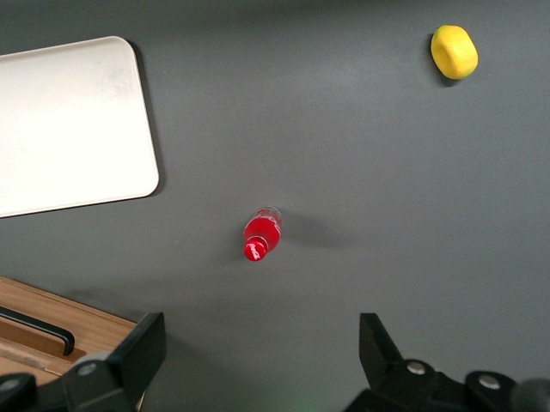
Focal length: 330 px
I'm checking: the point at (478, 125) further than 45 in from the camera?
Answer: No
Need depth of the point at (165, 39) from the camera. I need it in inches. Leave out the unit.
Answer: 21.9
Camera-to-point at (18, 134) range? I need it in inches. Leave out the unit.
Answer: 23.3
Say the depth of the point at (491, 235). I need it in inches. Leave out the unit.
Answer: 23.1
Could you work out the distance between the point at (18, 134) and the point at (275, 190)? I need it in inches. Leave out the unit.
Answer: 18.7
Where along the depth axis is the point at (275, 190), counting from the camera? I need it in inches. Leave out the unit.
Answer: 23.2
